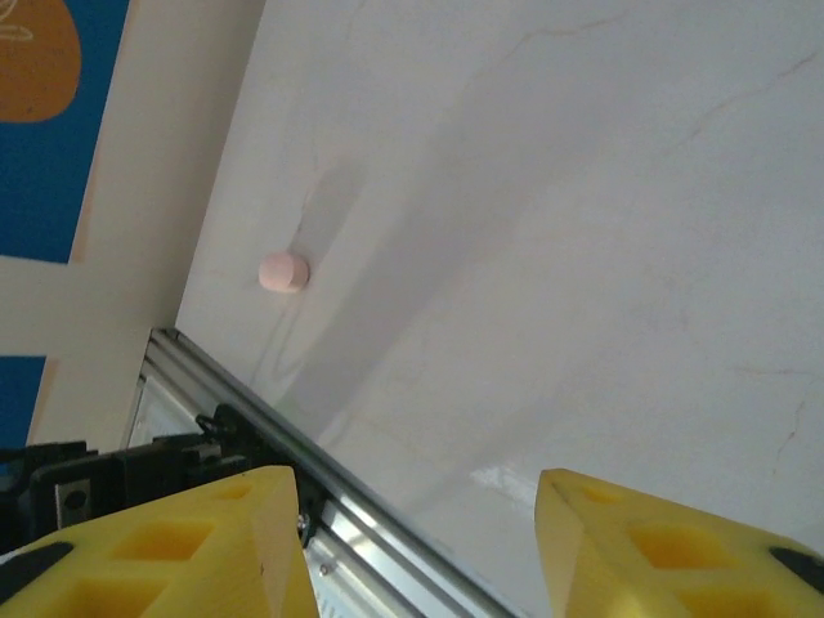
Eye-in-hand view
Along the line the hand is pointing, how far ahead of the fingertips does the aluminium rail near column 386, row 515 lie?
approximately 24.7 centimeters
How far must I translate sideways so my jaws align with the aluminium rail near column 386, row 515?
left by 2.4 centimeters
